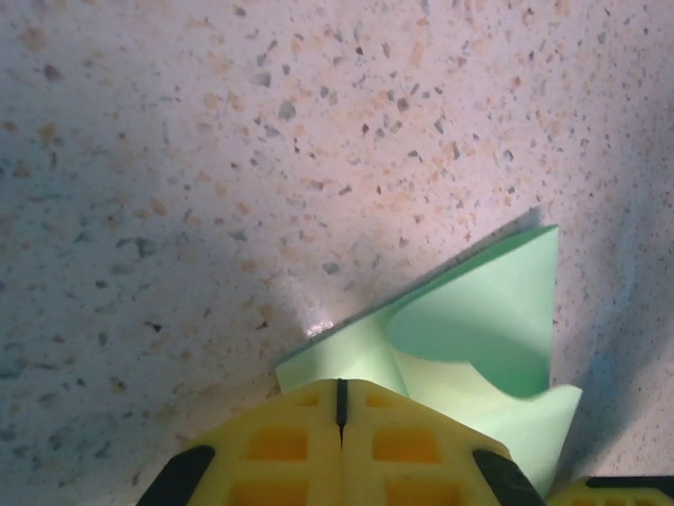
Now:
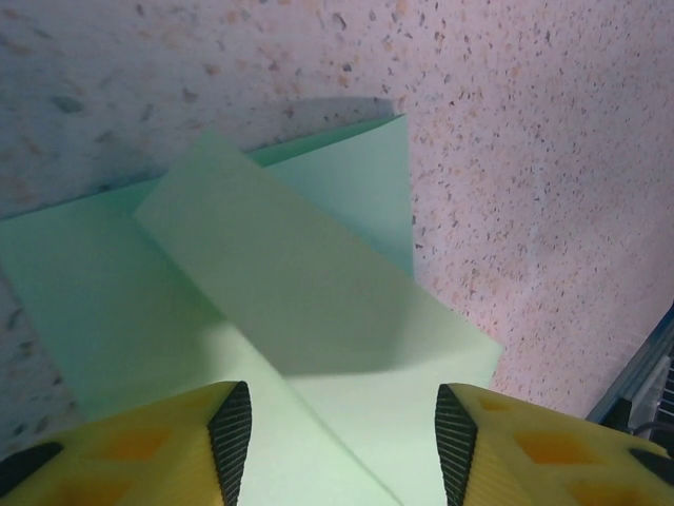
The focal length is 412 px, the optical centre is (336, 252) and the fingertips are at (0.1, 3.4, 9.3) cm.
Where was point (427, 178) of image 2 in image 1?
[565, 264]
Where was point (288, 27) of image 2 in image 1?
[472, 172]
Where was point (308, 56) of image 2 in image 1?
[484, 189]
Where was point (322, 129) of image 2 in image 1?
[490, 244]
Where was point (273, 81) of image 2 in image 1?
[458, 216]
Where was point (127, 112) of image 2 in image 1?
[365, 263]
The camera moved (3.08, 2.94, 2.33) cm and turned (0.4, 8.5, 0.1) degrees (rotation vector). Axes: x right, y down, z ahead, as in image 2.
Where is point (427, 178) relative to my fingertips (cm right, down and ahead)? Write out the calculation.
In image 1: (565, 264)
Lens distortion: small
Corrected for the turn = (565, 264) rotated by (-0.4, -8.5, -0.1) degrees = (491, 266)
Parallax in y = 266 - 178 = 88 px
Pixels from centre = 266 - 252 = 14 px
Depth = (focal length * move down - pixels from centre * move ahead) / parallax = (412 * 2.94 - 14 * 2.33) / 88 = (1211.28 - 32.62) / 88 = 1178.66 / 88 = 13.4 cm
Right of the camera = (x - centre x) * depth / focal length = (427 - 336) * 13.4 / 412 = 3.0 cm
Down from the camera = (y - centre y) * depth / focal length = (178 - 252) * 13.4 / 412 = -2.4 cm
From the fingertips = (right, down, depth) - fingertips = (3.0, -2.4, 13.4) - (0.1, 3.4, 9.3) = (2.9, -5.8, 4.1) cm
Is that point where the fingertips would close? no
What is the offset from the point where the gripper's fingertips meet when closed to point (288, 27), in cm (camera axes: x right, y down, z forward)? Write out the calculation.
In image 1: (472, 172)
Lens distortion: small
Corrected for the turn = (472, 172) rotated by (-0.4, -8.5, -0.1) degrees = (407, 178)
Parallax in y = 178 - 27 = 151 px
Pixels from centre = 178 - 252 = -74 px
Depth = (focal length * move down - pixels from centre * move ahead) / parallax = (412 * 2.94 - (-74) * 2.33) / 151 = (1211.28 - (-172.42)) / 151 = 1383.7 / 151 = 9.2 cm
Right of the camera = (x - centre x) * depth / focal length = (288 - 336) * 9.2 / 412 = -1.1 cm
Down from the camera = (y - centre y) * depth / focal length = (27 - 252) * 9.2 / 412 = -5.0 cm
From the fingertips = (right, down, depth) - fingertips = (-1.1, -5.0, 9.2) - (0.1, 3.4, 9.3) = (-1.2, -8.4, -0.1) cm
Is that point where the fingertips would close? no
